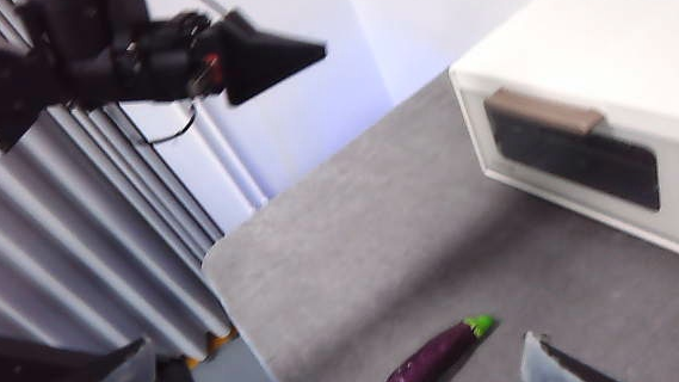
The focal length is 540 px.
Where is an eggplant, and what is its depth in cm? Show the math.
Position in the image: (431, 363)
Endpoints: (417, 350), (443, 375)
Size in the image = sqrt((443 - 417)**2 + (375 - 350)**2) = 36 px
True size ~ 3.8 cm
Distance = focal length * true size / size in the image = 540 * 3.8 / 36 = 57.0 cm
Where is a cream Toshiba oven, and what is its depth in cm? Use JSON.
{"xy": [599, 142], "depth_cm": 54.1}
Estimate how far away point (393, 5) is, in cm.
137.0
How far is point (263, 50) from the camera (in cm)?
40.8
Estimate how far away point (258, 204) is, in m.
1.676
